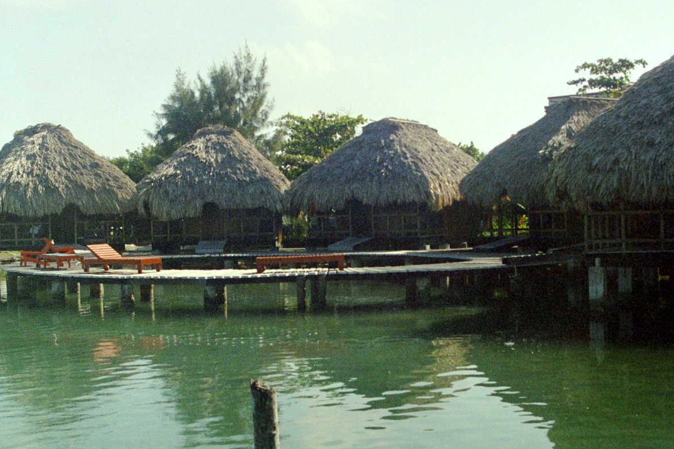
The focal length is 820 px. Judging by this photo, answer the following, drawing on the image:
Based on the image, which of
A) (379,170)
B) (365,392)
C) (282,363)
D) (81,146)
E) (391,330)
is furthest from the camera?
(81,146)

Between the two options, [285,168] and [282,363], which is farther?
[285,168]

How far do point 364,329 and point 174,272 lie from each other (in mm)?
5155

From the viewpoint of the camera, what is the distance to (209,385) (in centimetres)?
951

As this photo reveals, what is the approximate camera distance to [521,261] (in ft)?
52.5

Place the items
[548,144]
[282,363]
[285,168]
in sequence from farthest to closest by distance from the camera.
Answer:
1. [285,168]
2. [548,144]
3. [282,363]

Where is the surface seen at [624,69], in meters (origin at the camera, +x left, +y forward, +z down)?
(-10.64, 30.35, -5.74)

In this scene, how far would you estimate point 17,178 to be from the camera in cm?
2444

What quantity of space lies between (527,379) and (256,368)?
3.38 meters

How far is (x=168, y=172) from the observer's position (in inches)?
978

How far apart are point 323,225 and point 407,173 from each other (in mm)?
4132

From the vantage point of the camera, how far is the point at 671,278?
16909 mm

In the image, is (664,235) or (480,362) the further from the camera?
(664,235)

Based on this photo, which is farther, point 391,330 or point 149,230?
point 149,230

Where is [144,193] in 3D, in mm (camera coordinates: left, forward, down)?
(5815, 24793, -947)

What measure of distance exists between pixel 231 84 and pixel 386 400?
34.7 metres

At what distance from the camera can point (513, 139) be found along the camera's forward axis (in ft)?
70.2

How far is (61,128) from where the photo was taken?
27911 millimetres

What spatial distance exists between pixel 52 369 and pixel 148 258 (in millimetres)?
6599

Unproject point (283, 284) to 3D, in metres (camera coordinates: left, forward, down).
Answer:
(1.46, 22.21, 1.63)

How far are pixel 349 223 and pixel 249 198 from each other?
3.12 m

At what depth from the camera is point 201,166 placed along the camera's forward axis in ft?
82.6

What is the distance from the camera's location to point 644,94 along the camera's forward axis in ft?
48.3
